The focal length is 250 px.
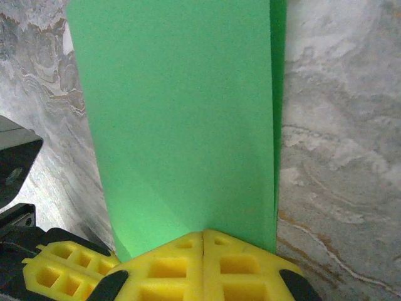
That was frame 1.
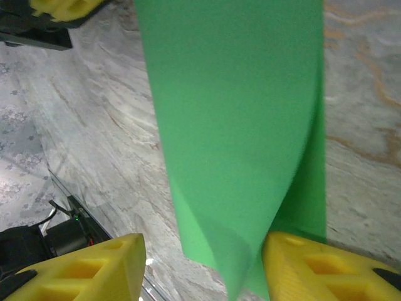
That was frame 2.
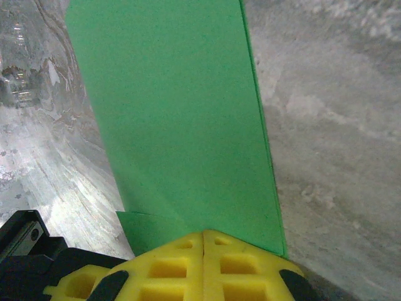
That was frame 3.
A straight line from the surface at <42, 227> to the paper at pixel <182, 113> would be 11.4 centimetres long.
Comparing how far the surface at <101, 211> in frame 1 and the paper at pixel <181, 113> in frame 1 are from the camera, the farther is the surface at <101, 211> in frame 1.
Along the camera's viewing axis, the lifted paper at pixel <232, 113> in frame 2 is 10.5 centimetres out.
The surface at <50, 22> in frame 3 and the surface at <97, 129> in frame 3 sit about 7.7 centimetres from each other.
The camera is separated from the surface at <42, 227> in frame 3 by 13.7 centimetres.
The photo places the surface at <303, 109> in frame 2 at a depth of 8.1 centimetres.
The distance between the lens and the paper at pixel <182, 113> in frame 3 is 8.2 centimetres.
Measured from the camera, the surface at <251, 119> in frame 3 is 6.4 centimetres away.
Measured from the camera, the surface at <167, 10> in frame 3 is 7.3 centimetres away.
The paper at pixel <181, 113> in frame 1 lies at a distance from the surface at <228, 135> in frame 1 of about 2.1 centimetres.
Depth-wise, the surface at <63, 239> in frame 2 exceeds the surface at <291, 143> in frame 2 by 31.5 centimetres.
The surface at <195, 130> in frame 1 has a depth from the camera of 8.6 centimetres.
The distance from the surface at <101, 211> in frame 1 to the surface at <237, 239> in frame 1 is 10.2 centimetres.
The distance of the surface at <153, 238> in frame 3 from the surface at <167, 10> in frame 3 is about 10.5 centimetres.
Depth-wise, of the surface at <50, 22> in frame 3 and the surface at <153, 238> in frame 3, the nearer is the surface at <153, 238> in frame 3.
